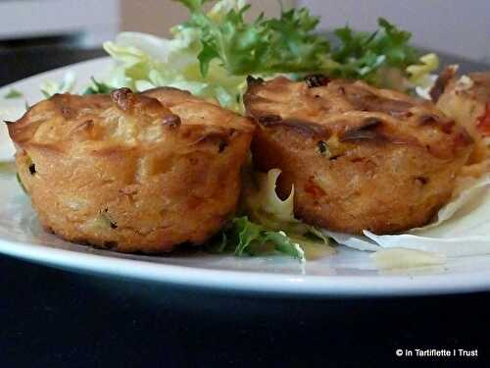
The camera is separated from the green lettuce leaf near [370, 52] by eighteen inches.
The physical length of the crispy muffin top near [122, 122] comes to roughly three inches.
